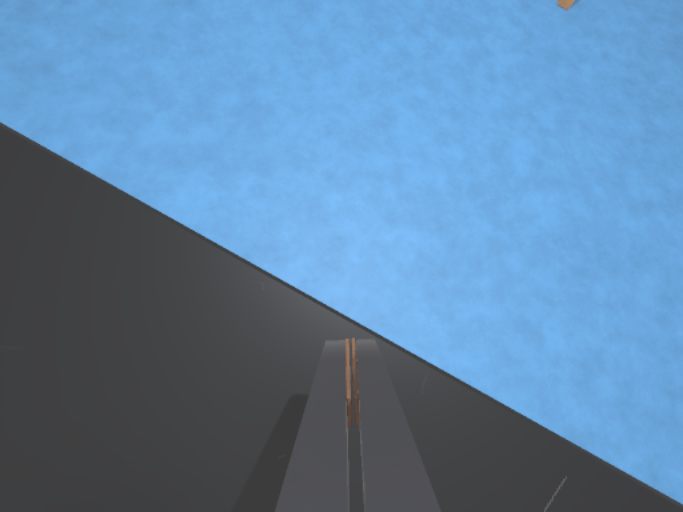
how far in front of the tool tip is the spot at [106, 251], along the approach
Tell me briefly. About 1.1 inches, forward only.
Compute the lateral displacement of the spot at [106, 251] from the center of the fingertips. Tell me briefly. 3.5 inches left, more or less.
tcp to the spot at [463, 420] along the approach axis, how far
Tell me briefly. It's 0.4 inches.
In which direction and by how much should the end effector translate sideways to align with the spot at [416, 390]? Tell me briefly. 1.0 inches right.
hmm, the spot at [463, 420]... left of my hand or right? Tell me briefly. My answer: right.
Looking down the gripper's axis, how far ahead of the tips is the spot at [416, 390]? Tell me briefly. That'd be 0.6 inches.
